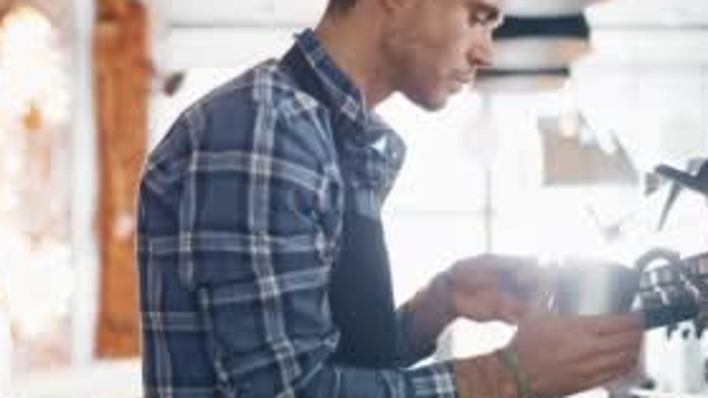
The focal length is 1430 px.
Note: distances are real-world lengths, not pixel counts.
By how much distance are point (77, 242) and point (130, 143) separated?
1046 mm

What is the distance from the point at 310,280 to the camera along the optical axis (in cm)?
153

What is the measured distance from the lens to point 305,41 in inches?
69.6

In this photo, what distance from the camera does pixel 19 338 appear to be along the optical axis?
18.4 ft

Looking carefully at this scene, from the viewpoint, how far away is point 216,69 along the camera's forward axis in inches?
364

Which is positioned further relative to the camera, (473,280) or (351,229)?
(473,280)

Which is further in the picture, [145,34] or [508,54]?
[145,34]

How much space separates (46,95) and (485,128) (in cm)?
372

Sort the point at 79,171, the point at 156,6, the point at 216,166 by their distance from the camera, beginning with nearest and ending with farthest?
the point at 216,166
the point at 79,171
the point at 156,6

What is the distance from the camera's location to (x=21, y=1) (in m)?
5.75

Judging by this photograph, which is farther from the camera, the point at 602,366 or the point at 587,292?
the point at 587,292

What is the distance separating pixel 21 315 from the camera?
557 centimetres

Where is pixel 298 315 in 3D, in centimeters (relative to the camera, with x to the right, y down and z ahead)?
(-6, 12, 152)

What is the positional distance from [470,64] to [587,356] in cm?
43

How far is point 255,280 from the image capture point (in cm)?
150

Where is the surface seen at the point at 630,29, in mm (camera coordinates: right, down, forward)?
(1751, -1075, 9181)

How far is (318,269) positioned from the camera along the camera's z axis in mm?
1539

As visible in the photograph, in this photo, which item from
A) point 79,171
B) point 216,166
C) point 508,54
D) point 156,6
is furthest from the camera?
point 156,6

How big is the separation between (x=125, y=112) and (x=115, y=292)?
0.98 metres

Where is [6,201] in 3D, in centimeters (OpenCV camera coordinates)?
(-134, 1, 544)

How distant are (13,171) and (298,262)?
427 centimetres

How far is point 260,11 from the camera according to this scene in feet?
28.2

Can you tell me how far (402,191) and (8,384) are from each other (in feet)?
16.3
